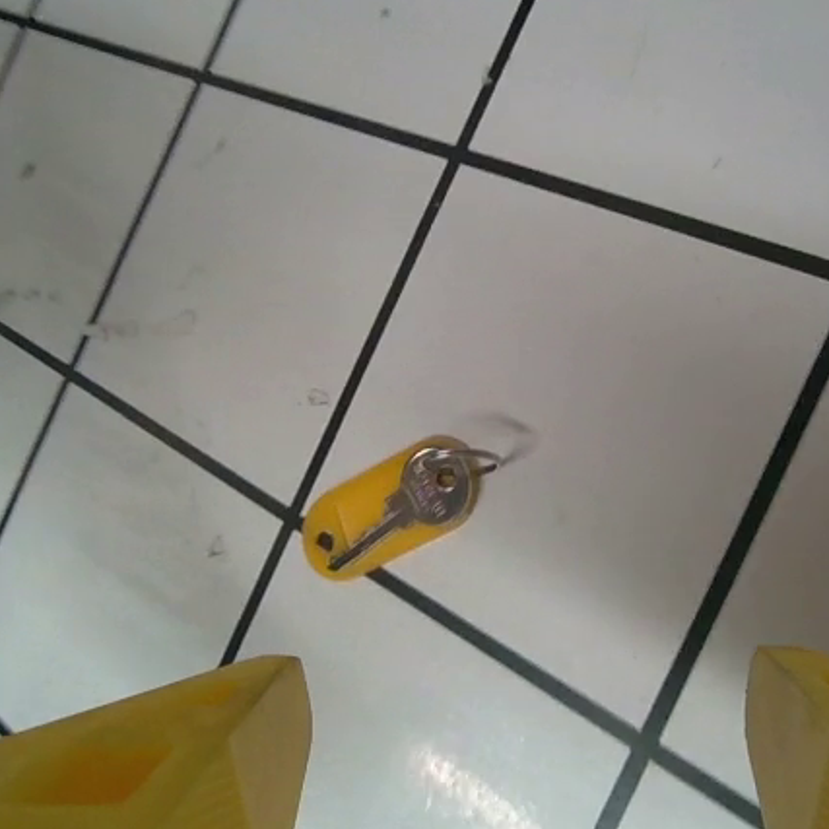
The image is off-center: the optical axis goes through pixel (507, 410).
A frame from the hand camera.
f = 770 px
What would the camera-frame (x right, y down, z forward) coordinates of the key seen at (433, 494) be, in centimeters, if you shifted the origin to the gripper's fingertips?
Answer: [-1.9, -1.5, 8.3]
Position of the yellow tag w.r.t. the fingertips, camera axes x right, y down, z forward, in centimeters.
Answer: [-4.0, -1.0, 9.2]
